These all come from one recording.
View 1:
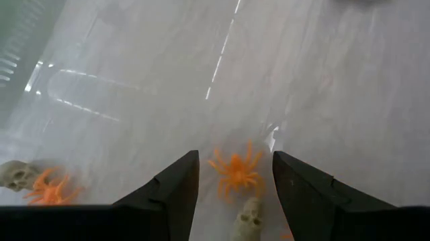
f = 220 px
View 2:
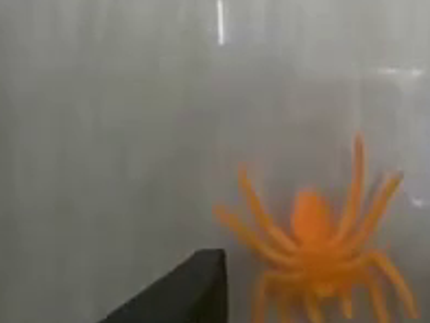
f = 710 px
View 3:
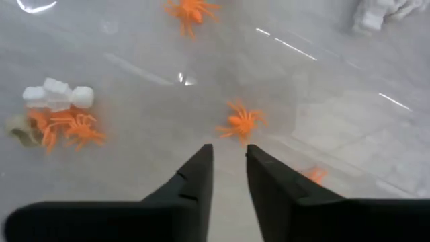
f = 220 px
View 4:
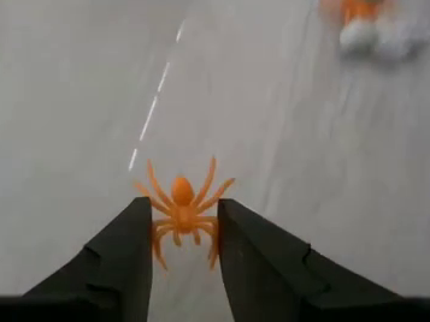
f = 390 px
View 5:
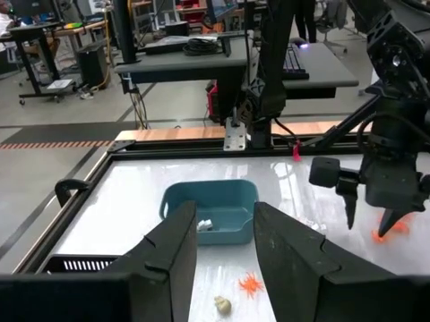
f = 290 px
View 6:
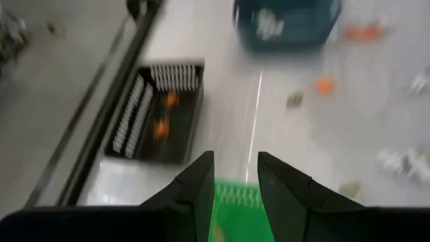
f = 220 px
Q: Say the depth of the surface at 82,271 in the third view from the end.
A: 6.3 centimeters
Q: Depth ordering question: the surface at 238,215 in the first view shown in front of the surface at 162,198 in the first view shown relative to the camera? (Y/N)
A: N
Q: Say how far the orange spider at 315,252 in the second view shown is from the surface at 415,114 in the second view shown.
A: 2.6 centimeters
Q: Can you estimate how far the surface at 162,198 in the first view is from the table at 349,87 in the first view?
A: 11.6 centimeters
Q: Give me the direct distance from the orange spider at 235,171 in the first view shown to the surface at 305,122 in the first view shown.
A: 4.7 centimeters
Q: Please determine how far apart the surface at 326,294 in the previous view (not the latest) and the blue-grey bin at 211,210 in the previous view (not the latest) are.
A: 46.9 centimeters
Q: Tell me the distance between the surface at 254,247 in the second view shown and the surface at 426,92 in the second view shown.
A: 3.6 centimeters
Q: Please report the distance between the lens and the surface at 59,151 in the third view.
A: 15.4 centimeters
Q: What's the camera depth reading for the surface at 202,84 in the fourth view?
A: 17.2 centimeters
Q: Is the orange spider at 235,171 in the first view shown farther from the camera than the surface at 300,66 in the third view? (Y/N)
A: N
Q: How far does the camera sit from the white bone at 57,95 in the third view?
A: 12.9 centimeters
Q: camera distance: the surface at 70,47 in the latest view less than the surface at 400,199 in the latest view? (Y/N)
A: N
